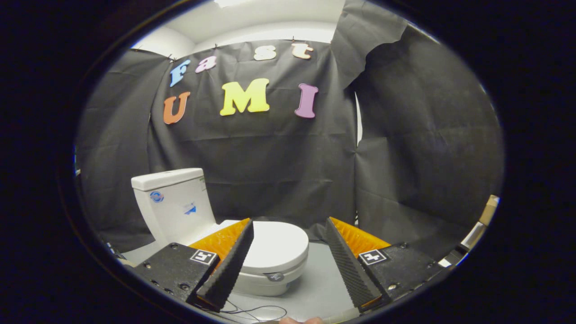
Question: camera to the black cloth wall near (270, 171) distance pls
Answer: 44.0 inches

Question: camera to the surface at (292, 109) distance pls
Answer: 39.8 inches

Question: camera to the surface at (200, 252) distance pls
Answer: 2.6 inches

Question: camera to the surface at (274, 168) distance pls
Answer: 43.9 inches

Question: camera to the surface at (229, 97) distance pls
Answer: 37.5 inches

